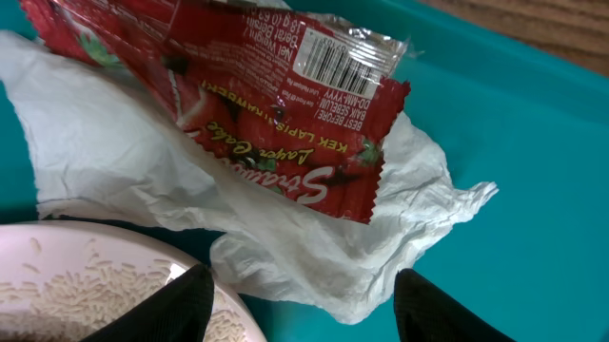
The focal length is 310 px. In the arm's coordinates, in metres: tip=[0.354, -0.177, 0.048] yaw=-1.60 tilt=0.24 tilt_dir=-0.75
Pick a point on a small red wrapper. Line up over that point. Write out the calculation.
Small red wrapper: at (273, 86)
Spot straight below the gripper: (296, 255)
Gap right in the image ≈ -0.006 m
Gap up in the image ≈ 0.057 m
Image right, in the arm's axes = (cos(yaw), sin(yaw)) = (cos(-1.60), sin(-1.60)) = (-0.029, -1.000)
Image up, in the arm's axes = (-sin(yaw), cos(yaw)) = (1.000, -0.029)
Move = gap right × image right + gap up × image up = -0.006 × (-0.029, -1.000) + 0.057 × (1.000, -0.029) = (0.057, 0.004) m
Goal = tip + move = (0.354, -0.177) + (0.057, 0.004) = (0.411, -0.173) m
Length of the move = √(0.057² + 0.004²) = 0.057 m
Lined up to begin with (within 0.02 m)? 0.057 ≥ 0.02, so no
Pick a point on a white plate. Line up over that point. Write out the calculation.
White plate: at (55, 252)
Spot straight below the gripper: (296, 255)
Gap right in the image ≈ -0.100 m
Gap up in the image ≈ -0.012 m
Image right, in the arm's axes = (cos(yaw), sin(yaw)) = (cos(-1.60), sin(-1.60)) = (-0.029, -1.000)
Image up, in the arm's axes = (-sin(yaw), cos(yaw)) = (1.000, -0.029)
Move = gap right × image right + gap up × image up = -0.100 × (-0.029, -1.000) + (-0.012) × (1.000, -0.029) = (-0.009, 0.100) m
Goal = tip + move = (0.354, -0.177) + (-0.009, 0.100) = (0.345, -0.077) m
Length of the move = √((-0.009)² + 0.100²) = 0.100 m
Lined up to begin with (within 0.02 m)? 0.100 ≥ 0.02, so no
